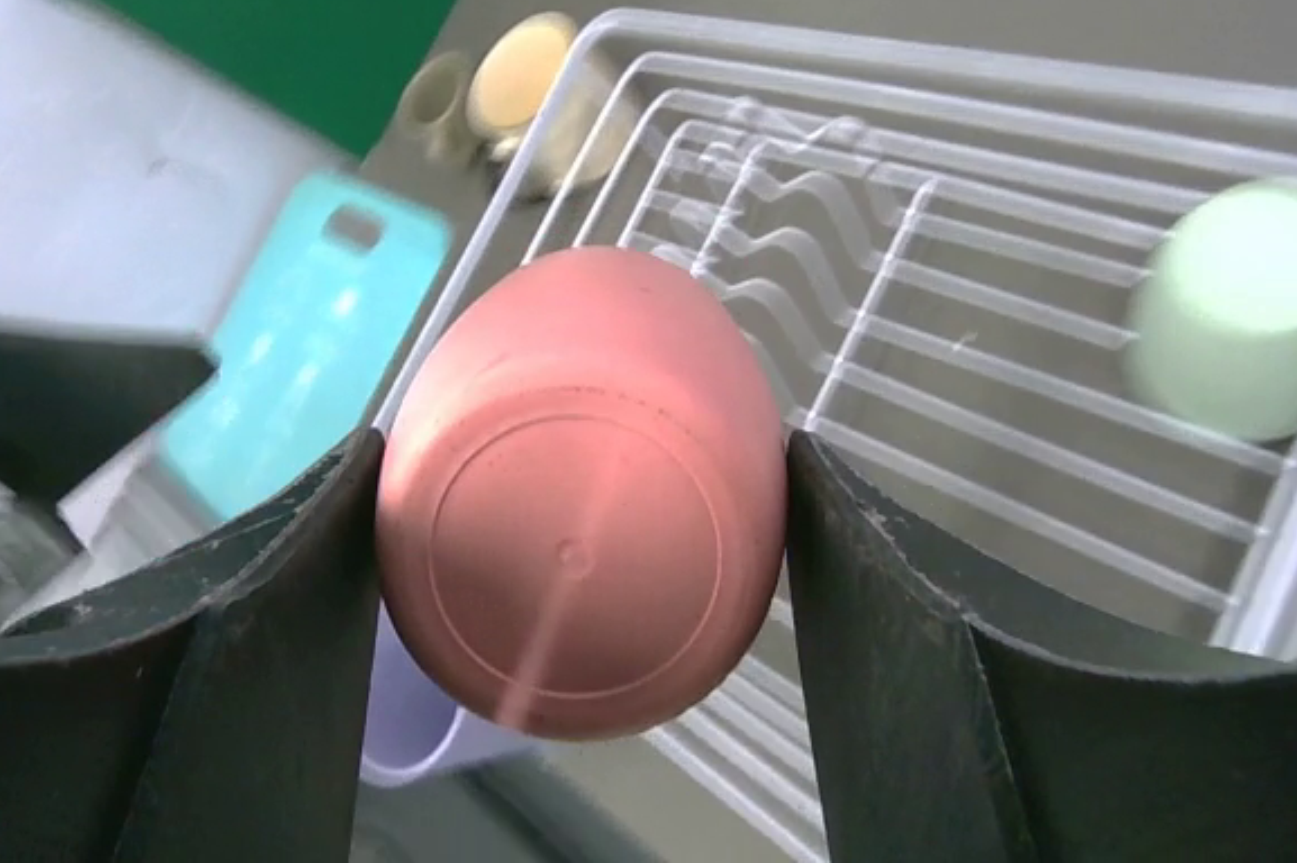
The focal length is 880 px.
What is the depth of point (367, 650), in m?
0.117
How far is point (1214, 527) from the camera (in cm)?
35.6
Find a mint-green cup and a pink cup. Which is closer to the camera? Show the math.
Mint-green cup: pixel (1235, 306), depth ≈ 27.6 cm
Pink cup: pixel (581, 491), depth ≈ 11.1 cm
Comparison: 11.1 < 27.6
Closer: pink cup
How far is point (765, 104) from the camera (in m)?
0.560
